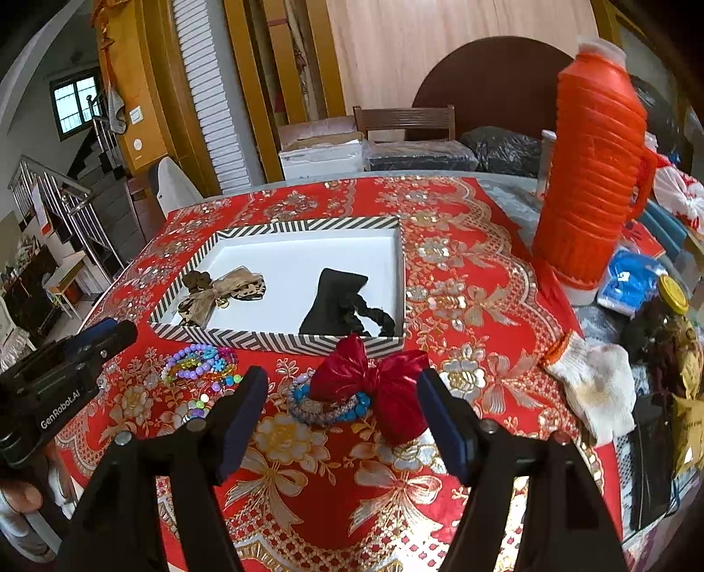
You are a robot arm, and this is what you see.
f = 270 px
Need the camera-distance difference: the point at column 404, row 77 minus the leopard bow seen at column 220, row 293. (Unit: inches) Round it. 20 inches
Quick one: depth of the striped box seen at column 282, row 341? (Unit: inches) Round it. 10 inches
Please compare the point at column 133, row 254 and the red bow seen at column 374, row 379 and say which is nearer to the camera. the red bow seen at column 374, row 379
